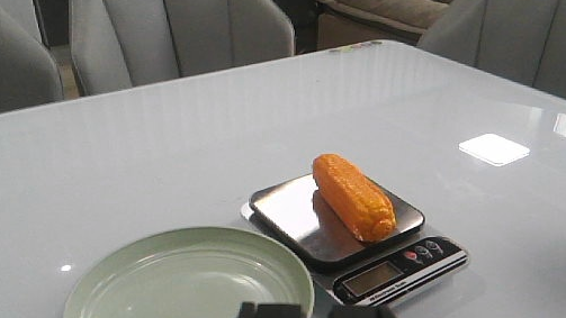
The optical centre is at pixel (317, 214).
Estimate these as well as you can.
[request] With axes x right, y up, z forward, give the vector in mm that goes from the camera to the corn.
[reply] 41, 7, 489
